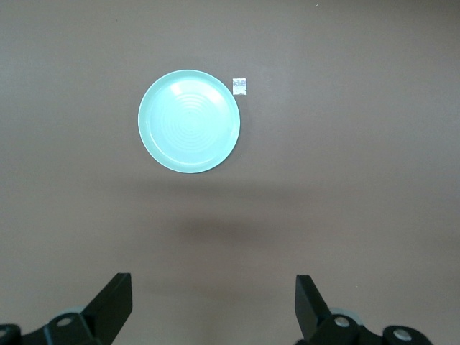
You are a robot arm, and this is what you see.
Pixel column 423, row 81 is 0.000 m above the table.
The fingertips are 0.376 m off the table.
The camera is 0.527 m above the table.
